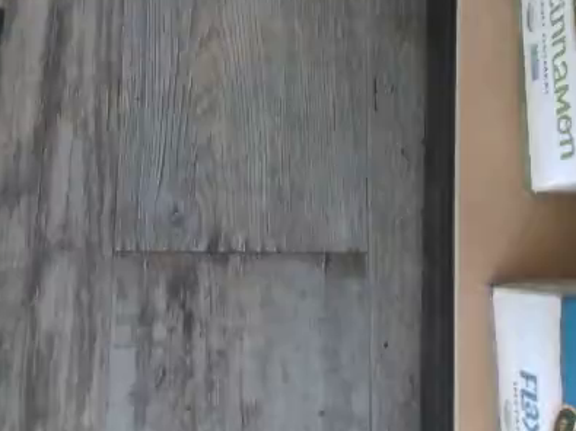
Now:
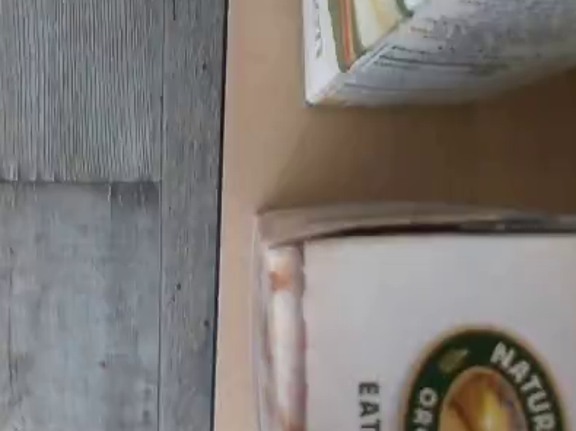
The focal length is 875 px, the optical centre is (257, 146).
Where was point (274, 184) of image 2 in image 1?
[503, 260]
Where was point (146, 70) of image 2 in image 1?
[352, 156]
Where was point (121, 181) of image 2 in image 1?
[333, 251]
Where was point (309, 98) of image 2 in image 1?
[538, 187]
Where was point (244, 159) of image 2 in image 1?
[475, 239]
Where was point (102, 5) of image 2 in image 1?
[314, 100]
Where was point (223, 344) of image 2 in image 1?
[462, 397]
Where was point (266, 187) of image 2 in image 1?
[495, 262]
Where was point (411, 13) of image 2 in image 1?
out of view
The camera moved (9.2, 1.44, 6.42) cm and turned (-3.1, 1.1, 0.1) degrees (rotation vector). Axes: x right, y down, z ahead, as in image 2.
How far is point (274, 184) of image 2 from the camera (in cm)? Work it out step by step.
In image 1: (503, 260)
Lens distortion: small
Without the rotation = (503, 260) rotated by (3.1, -1.1, -0.1) degrees = (484, 211)
Shift in x = 484 - 274 = 210 px
Pixels from centre = 484 - 257 = 227 px
Depth = (focal length · move right - pixels from centre · move ahead) / shift = (875 · 9.2 - 227 · 6.42) / 210 = (8050 - 1457.34) / 210 = 6592.66 / 210 = 31.4 cm
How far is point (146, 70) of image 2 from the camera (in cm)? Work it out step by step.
In image 1: (352, 156)
Lens distortion: small
Without the rotation = (352, 156) rotated by (3.1, -1.1, -0.1) degrees = (335, 109)
Shift in x = 335 - 146 = 189 px
Pixels from centre = 335 - 257 = 78 px
Depth = (focal length · move right - pixels from centre · move ahead) / shift = (875 · 9.2 - 78 · 6.42) / 189 = (8050 - 500.76) / 189 = 7549.24 / 189 = 39.9 cm
